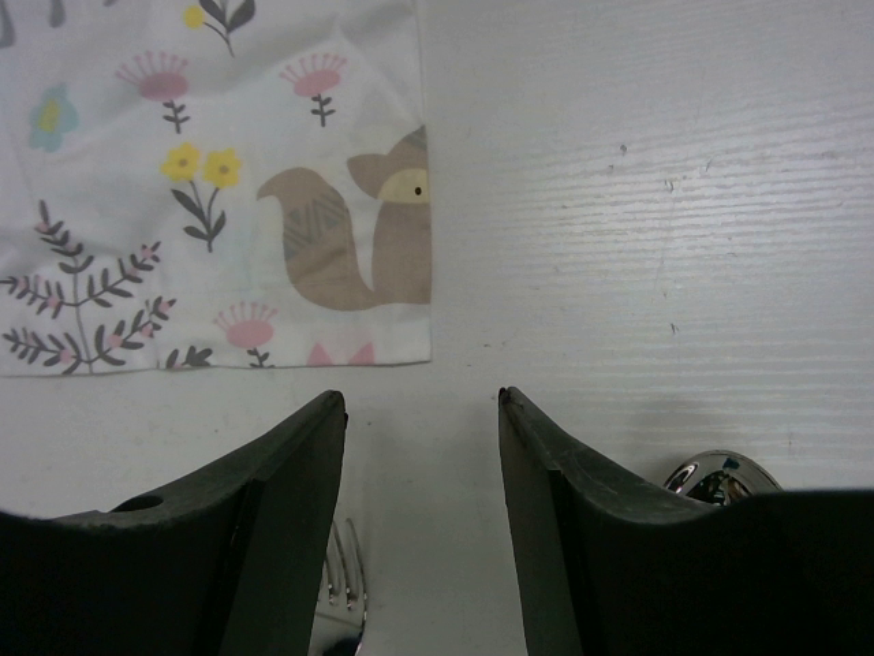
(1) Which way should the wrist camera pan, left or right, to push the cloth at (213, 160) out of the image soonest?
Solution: right
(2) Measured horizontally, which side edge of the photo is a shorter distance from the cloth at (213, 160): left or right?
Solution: left
